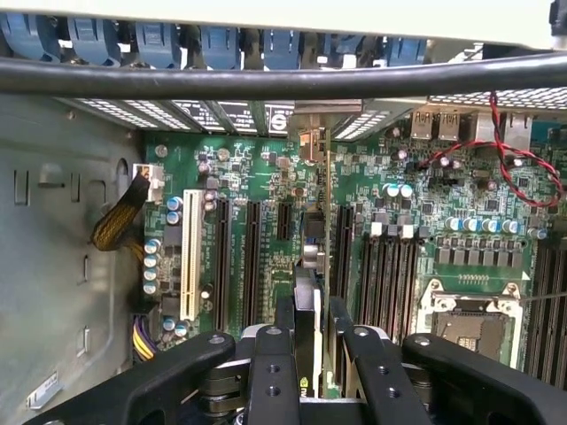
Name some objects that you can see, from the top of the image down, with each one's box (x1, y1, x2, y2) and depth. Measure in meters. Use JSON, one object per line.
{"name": "blue plastic clip", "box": [0, 12, 60, 63], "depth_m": 0.107}
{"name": "blue plastic clip", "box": [67, 18, 121, 66], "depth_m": 0.108}
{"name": "blue plastic clip", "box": [136, 22, 182, 69], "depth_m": 0.109}
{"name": "blue plastic clip", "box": [200, 27, 240, 69], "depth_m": 0.110}
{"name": "blue plastic clip", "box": [263, 30, 299, 70], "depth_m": 0.111}
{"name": "blue plastic clip", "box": [386, 37, 426, 66], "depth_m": 0.110}
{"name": "green motherboard", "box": [145, 133, 567, 367], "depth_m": 0.236}
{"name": "black cable", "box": [90, 172, 151, 251], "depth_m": 0.170}

